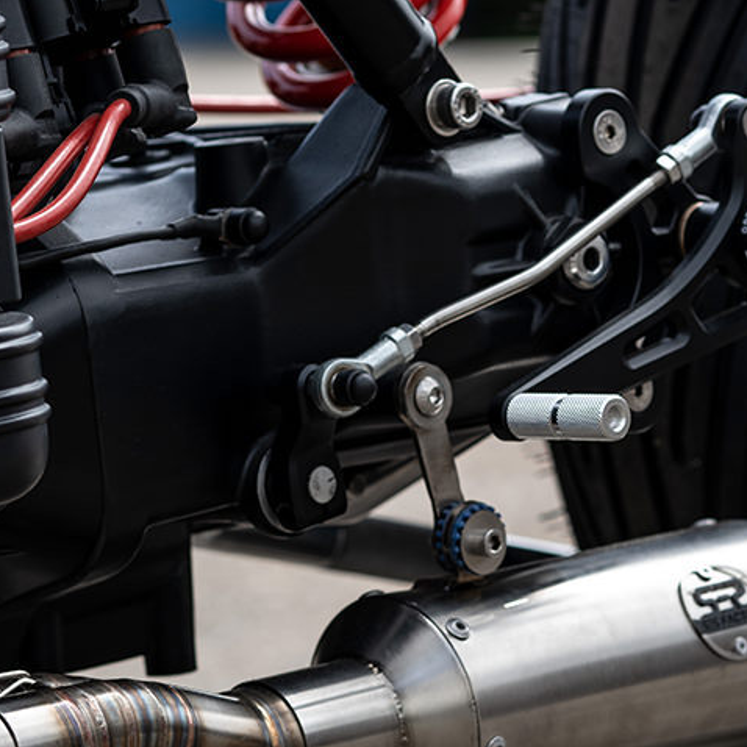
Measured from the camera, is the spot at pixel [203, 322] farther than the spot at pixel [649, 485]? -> nope
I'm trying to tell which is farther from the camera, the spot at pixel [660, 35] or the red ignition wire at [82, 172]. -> spot at pixel [660, 35]
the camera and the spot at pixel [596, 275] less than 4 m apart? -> yep
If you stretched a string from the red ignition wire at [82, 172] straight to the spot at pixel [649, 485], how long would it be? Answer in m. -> 0.51
